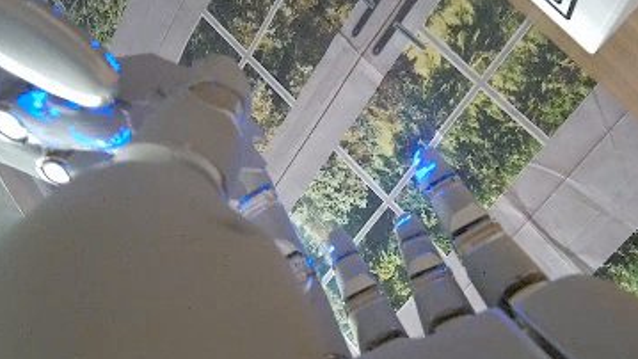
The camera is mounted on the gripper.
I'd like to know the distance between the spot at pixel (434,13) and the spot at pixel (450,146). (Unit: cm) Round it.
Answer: 17 centimetres or so.
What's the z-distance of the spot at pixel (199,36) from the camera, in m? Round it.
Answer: The spot at pixel (199,36) sits about 0.75 metres away.
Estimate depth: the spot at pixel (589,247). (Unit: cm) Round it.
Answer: 45 centimetres or so.
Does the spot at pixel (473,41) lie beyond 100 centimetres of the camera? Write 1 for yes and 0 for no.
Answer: 0
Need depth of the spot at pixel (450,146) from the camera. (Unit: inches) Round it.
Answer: It's about 21 inches away.
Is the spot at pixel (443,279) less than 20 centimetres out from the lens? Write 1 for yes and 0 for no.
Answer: 1
